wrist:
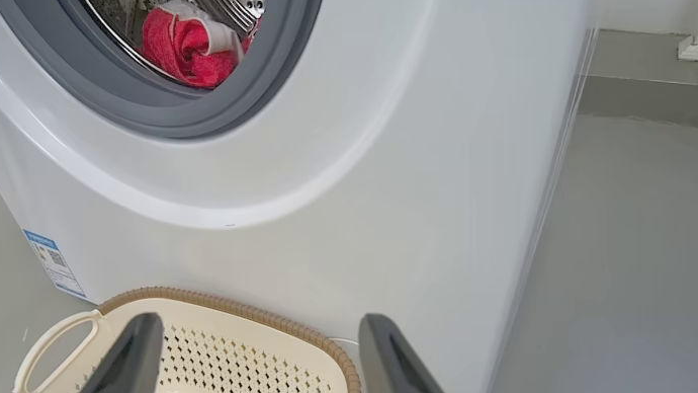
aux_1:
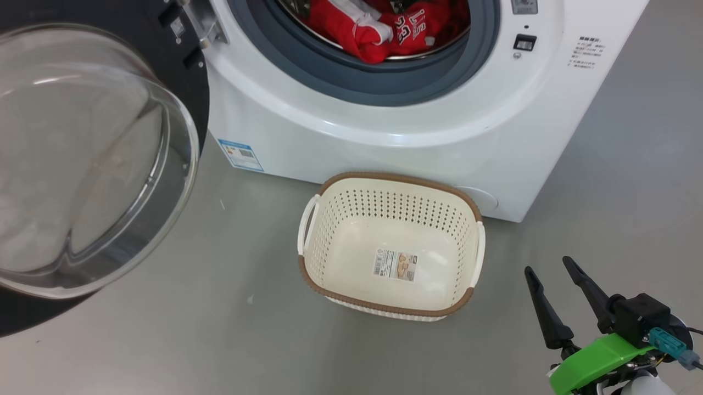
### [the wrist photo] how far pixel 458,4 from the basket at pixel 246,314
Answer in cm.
31.7 cm

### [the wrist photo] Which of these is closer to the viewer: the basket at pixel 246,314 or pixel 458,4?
pixel 458,4

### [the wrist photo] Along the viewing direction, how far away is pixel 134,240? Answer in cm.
49.5 cm

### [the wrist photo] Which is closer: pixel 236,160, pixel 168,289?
pixel 236,160

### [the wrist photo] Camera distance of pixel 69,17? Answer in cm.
46.9 cm

